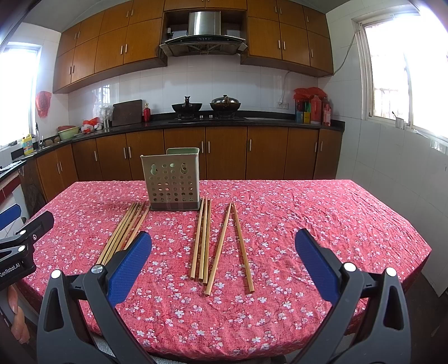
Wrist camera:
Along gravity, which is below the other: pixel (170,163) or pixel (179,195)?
pixel (179,195)
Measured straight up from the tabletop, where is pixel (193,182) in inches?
3.0
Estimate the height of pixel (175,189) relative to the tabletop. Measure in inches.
2.3
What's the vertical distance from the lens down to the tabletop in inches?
9.4
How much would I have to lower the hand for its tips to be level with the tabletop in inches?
6.0
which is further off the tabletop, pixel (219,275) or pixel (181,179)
pixel (181,179)
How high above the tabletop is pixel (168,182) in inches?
3.0
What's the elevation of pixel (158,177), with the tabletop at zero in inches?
3.6
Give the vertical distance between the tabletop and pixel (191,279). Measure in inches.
0.0
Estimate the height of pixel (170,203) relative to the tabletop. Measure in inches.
0.8
